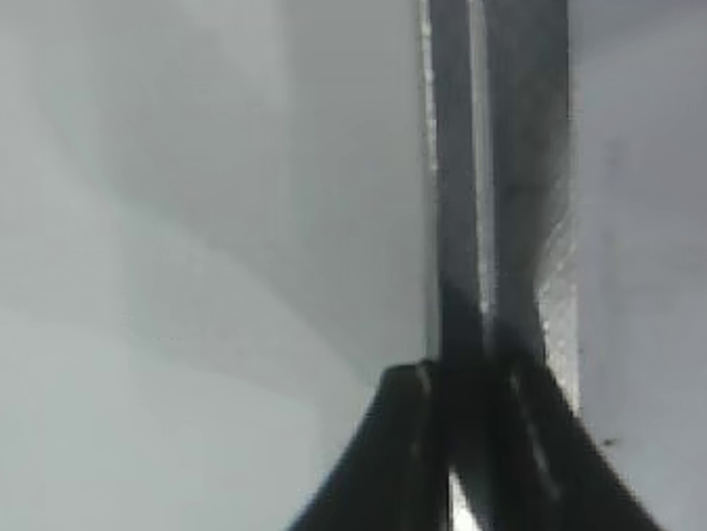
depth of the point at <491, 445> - 10 cm
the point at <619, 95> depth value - 12 cm
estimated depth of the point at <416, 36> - 12 cm
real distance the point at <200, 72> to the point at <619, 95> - 5 cm
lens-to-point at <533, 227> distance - 12 cm
